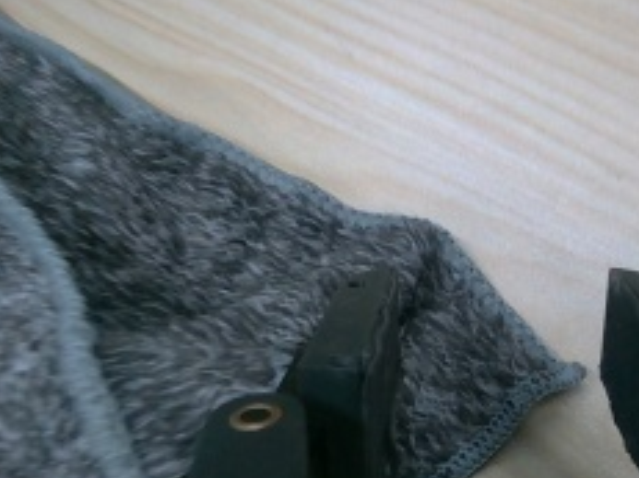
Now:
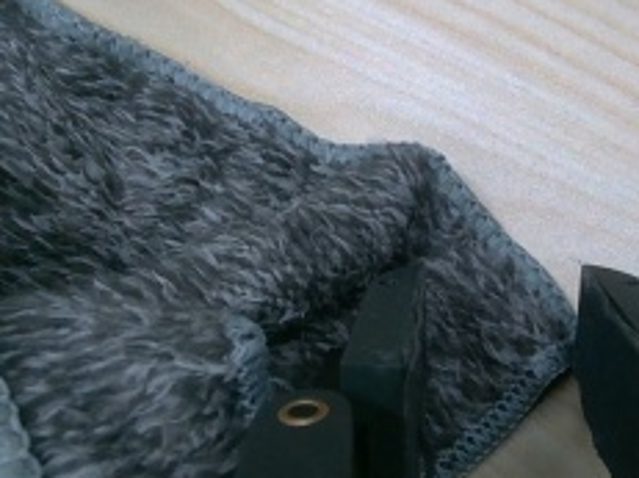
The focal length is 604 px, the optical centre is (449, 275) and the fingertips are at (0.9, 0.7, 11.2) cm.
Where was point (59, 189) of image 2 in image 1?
[136, 248]
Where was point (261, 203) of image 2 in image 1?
[295, 259]
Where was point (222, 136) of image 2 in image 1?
[265, 204]
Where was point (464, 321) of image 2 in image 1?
[458, 361]
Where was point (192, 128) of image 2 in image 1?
[240, 197]
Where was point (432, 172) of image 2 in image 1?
[439, 244]
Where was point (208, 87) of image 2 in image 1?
[253, 161]
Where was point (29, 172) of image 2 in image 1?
[114, 235]
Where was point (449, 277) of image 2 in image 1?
[448, 326]
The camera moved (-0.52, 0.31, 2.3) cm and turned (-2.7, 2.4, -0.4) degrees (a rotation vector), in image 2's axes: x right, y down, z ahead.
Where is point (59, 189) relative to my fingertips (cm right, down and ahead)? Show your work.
In image 1: (136, 248)
Lens distortion: small
Without the rotation = (136, 248) rotated by (2.7, -2.4, 0.4) degrees = (102, 216)
Parallax in x = 102 - 59 = 43 px
Pixels from centre = 102 - 449 = -347 px
Depth = (focal length × move right - pixels from centre × move ahead) / parallax = (604 × (-0.52) - (-347) × 2.3) / 43 = (-314.08 - (-798.1)) / 43 = 484.02 / 43 = 11.3 cm
Right of the camera = (x - centre x) × depth / focal length = (59 - 449) × 11.3 / 604 = -7.3 cm
Down from the camera = (y - centre y) × depth / focal length = (189 - 275) × 11.3 / 604 = -1.6 cm
From the fingertips = (right, down, depth) - fingertips = (-7.3, -1.6, 11.3) - (0.9, 0.7, 11.2) = (-8.2, -2.3, 0.1) cm
Between the fingers? no
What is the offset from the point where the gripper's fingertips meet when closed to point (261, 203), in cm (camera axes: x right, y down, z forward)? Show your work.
In image 1: (295, 259)
Lens distortion: small
Without the rotation = (295, 259) rotated by (2.7, -2.4, 0.4) degrees = (268, 229)
Parallax in y = 229 - 203 = 26 px
Pixels from centre = 229 - 275 = -46 px
Depth = (focal length × move down - pixels from centre × move ahead) / parallax = (604 × 0.31 - (-46) × 2.3) / 26 = (187.24 - (-105.8)) / 26 = 293.04 / 26 = 11.3 cm
Right of the camera = (x - centre x) × depth / focal length = (261 - 449) × 11.3 / 604 = -3.5 cm
Down from the camera = (y - centre y) × depth / focal length = (203 - 275) × 11.3 / 604 = -1.3 cm
From the fingertips = (right, down, depth) - fingertips = (-3.5, -1.3, 11.3) - (0.9, 0.7, 11.2) = (-4.4, -2.0, 0.1) cm
Between the fingers? no
